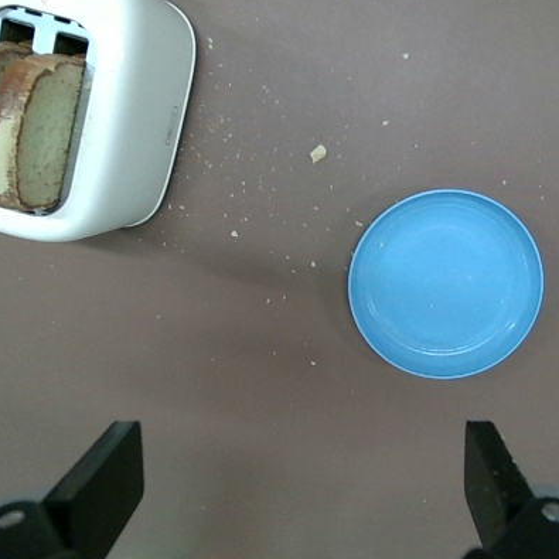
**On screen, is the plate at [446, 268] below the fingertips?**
No.

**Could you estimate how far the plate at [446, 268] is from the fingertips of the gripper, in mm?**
The gap is 427 mm.

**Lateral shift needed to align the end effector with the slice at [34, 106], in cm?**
Maybe 19 cm to the left.

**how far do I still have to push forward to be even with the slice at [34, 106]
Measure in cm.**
Roughly 20 cm.

